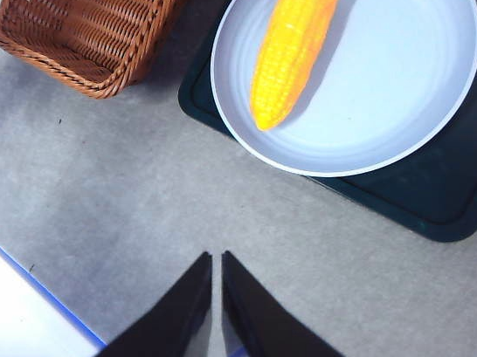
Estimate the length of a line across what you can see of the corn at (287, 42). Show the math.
True size ≈ 4.4 cm
Endpoints: (265, 35), (318, 53)
Apparent size = sqrt((318 - 265)^2 + (53 - 35)^2) = 56 px
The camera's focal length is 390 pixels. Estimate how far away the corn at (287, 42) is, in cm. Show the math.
Distance = focal length * true size / apparent size = 390 * 4.4 / 56 = 30.6 cm
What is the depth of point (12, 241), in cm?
42.5
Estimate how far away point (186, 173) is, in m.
0.363
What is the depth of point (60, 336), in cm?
37.8
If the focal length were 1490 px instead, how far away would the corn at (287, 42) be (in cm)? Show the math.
Distance = focal length * true size / apparent size = 1490 * 4.4 / 56 = 117.1 cm
